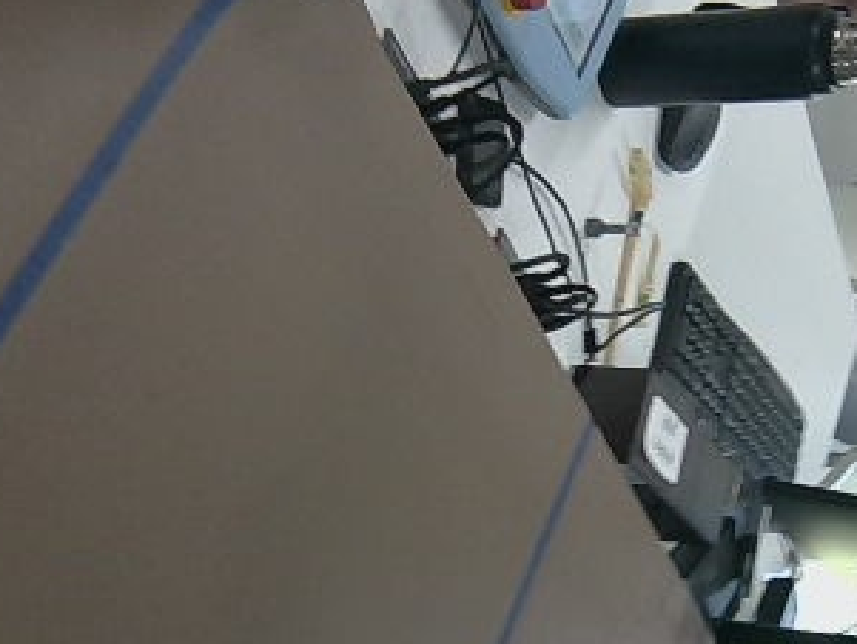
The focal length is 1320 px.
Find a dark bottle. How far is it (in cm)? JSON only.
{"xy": [730, 52], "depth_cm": 100.3}
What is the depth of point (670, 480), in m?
1.088
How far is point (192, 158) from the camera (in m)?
0.519
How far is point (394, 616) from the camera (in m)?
0.676
